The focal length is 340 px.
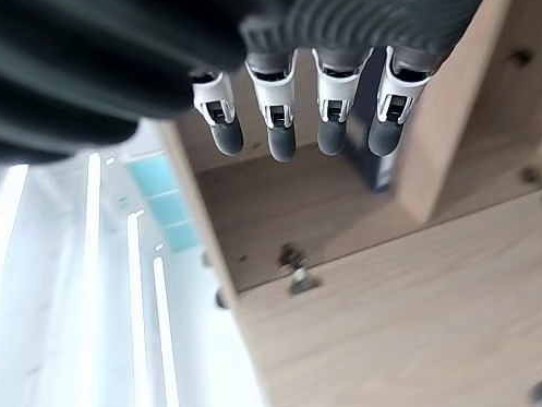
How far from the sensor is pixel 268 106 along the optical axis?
159 millimetres

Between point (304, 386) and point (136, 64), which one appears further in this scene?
point (304, 386)

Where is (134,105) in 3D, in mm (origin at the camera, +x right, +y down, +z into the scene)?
(-30, -21, 77)

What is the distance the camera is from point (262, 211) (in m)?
0.65

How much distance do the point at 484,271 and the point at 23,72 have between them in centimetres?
68.5

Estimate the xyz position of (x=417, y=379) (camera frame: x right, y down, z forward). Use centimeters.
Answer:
(21.7, 26.2, 50.0)

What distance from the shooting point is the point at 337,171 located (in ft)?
2.40

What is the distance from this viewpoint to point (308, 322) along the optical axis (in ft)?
1.73

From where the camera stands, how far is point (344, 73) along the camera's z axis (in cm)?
12.9

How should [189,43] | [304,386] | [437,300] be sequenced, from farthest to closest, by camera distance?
[437,300], [304,386], [189,43]

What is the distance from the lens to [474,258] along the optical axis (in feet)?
1.98

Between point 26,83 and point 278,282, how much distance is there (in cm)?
51.5

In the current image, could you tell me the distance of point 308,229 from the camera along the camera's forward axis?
626 mm

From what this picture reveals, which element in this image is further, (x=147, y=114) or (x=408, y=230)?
(x=408, y=230)

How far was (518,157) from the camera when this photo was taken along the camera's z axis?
733 mm

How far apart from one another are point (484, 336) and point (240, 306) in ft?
1.28

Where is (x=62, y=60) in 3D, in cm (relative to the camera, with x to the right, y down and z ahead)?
(-3.8, -2.6, 6.4)

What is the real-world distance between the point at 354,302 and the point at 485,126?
526mm

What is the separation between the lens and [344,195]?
0.68 meters

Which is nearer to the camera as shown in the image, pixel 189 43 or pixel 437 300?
pixel 189 43

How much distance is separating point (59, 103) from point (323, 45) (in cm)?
6.0

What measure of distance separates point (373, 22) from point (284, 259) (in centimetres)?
52.1

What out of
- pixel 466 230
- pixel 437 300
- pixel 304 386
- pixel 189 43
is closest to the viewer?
pixel 189 43
